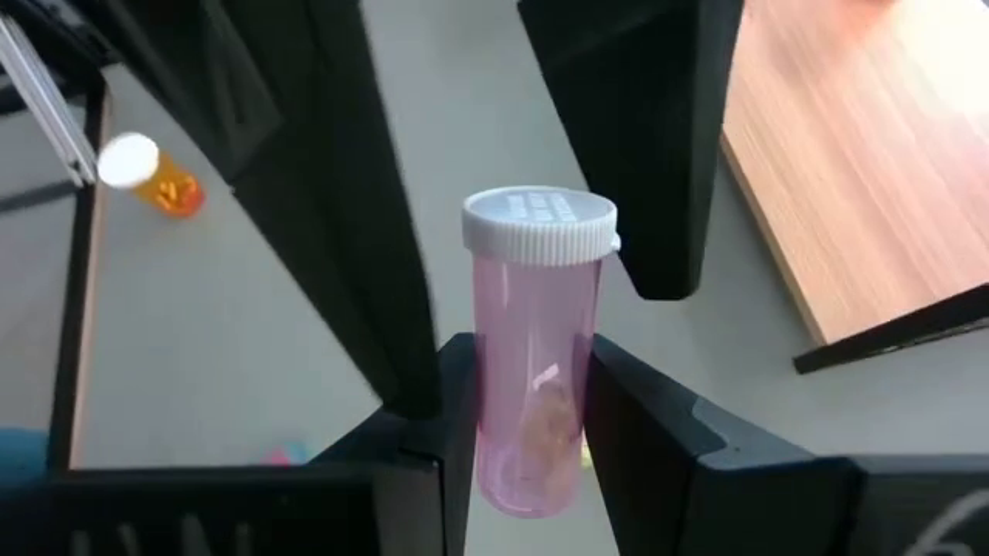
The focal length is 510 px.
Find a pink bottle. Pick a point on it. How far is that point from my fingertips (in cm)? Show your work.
Where the fingertips would meet: at (541, 362), depth ~ 10.9 cm
Pink bottle: at (533, 311), depth ~ 8.4 cm
Forward = object depth - fingertip depth = 8.4 - 10.9 = -2.5 cm
Right of the fingertips ~ -0.4 cm
Down from the fingertips ~ -1.3 cm
Straight-line distance = sqrt(forward**2 + right**2 + down**2) = sqrt((-2.5)**2 + (-0.4)**2 + (-1.3)**2) = 2.8 cm
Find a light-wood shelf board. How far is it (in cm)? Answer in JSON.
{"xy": [866, 155], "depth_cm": 31.9}
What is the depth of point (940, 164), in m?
0.310
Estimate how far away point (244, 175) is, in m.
0.062
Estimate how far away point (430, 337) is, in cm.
6.2
